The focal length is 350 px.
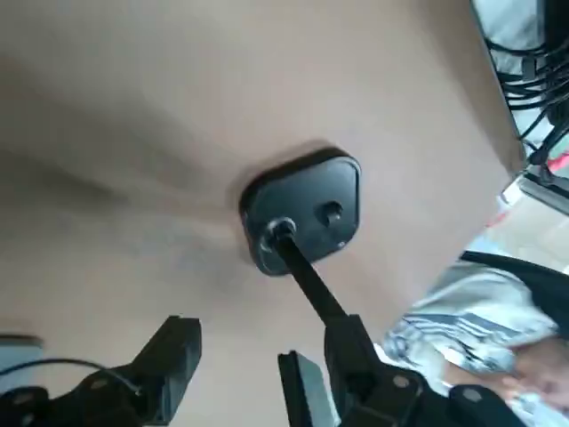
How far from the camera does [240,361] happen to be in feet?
1.483

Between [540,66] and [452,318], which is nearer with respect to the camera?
[540,66]

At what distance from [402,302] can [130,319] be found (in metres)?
0.455

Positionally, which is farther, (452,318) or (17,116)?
(452,318)

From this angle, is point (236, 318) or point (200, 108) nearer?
point (200, 108)

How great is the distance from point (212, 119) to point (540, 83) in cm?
38.8

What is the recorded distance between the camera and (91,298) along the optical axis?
0.283m

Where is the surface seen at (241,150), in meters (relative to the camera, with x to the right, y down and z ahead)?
(-0.037, -0.053, 0.275)

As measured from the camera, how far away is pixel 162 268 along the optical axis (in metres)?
0.302

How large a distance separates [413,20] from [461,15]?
0.060 meters

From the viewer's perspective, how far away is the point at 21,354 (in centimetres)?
26.8

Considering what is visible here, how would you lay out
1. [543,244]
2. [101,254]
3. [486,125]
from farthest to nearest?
[543,244] > [486,125] > [101,254]

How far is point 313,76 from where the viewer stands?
0.270 meters

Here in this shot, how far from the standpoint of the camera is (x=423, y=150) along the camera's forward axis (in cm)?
39.2

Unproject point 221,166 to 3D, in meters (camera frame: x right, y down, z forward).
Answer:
(-0.052, -0.040, 0.275)

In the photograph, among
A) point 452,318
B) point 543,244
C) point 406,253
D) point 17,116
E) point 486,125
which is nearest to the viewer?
point 17,116

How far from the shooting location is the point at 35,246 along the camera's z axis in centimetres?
23.7

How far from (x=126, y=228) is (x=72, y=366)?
15.8 centimetres

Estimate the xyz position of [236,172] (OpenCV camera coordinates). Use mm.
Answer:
(-42, -37, 284)

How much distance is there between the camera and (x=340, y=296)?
1.589ft

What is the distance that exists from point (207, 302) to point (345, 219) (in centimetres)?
16.8

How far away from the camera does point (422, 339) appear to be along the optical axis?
0.774 m

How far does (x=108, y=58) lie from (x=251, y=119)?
0.102m
